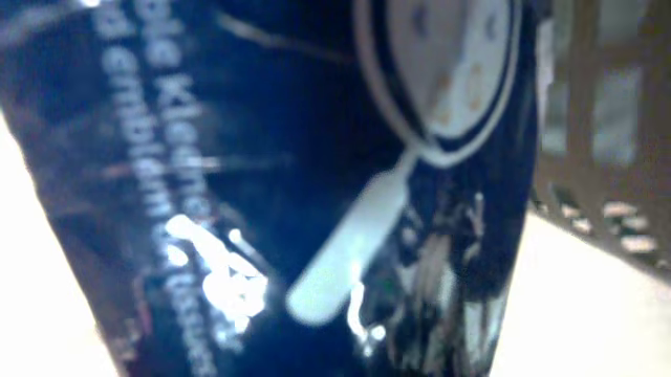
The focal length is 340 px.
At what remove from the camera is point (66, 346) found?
224 millimetres

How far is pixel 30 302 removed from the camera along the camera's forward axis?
8.43 inches

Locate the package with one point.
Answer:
[262,189]

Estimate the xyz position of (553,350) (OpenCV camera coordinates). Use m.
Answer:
(0.172, 0.128, 0.268)

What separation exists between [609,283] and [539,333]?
0.068 metres

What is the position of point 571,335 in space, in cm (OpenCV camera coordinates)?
(18.7, 11.7, 26.8)

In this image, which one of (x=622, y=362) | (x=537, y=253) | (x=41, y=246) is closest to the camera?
(x=41, y=246)

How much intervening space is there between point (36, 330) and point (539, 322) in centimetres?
35.7

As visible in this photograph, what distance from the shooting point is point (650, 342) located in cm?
27.5

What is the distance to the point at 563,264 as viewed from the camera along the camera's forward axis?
0.845 feet

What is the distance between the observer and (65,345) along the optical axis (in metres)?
0.224

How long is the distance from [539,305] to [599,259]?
59mm

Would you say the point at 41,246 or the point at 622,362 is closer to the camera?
the point at 41,246

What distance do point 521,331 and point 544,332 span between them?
0.064 ft

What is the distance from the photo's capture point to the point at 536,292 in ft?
0.850

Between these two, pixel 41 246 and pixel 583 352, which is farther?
pixel 583 352

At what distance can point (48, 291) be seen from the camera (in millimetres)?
214

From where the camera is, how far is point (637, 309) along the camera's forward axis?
270mm
